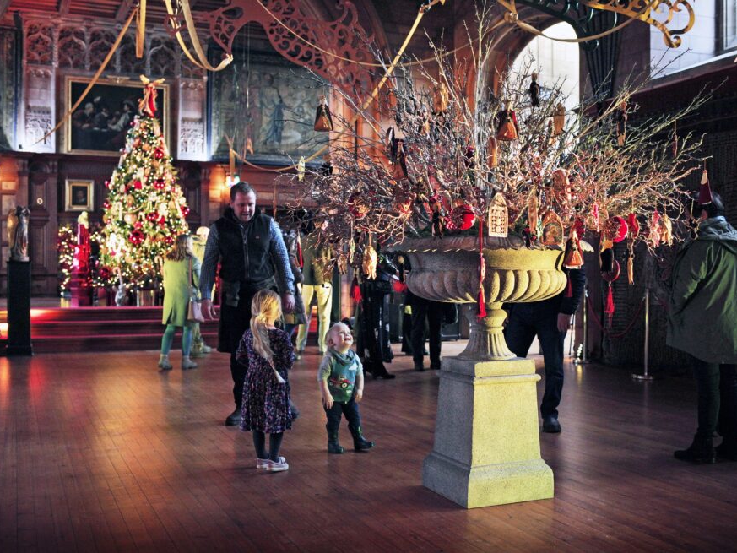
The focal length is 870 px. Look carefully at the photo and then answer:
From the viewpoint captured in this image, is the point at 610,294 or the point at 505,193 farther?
the point at 610,294

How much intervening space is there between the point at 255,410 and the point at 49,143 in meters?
15.5

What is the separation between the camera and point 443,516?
359cm

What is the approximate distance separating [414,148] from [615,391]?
13.8 ft

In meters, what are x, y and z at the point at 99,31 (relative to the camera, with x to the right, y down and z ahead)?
(-5.77, -5.25, 18.63)

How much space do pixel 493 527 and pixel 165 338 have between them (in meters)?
5.90

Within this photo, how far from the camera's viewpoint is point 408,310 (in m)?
9.37

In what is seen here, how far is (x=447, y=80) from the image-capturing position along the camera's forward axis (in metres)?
3.87

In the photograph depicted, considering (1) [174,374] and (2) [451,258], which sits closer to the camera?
(2) [451,258]

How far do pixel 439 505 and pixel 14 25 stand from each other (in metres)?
17.3

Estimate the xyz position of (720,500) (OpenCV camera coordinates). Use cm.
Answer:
(157, 100, 388)

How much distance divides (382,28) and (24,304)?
245 inches

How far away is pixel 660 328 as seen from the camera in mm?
8772

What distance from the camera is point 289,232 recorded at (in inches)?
413

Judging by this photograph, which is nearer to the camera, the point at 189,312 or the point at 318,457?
the point at 318,457

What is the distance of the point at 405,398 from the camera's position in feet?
22.6

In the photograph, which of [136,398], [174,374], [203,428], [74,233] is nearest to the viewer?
[203,428]

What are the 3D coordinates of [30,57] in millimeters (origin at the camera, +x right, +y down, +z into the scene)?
(-7034, -4555, 18097)

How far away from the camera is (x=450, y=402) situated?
392cm

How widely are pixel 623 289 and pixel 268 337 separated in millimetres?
5959

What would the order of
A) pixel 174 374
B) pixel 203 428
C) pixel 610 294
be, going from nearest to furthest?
pixel 610 294, pixel 203 428, pixel 174 374

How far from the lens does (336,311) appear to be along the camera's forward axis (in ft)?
37.8

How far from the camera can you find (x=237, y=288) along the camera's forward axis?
557cm
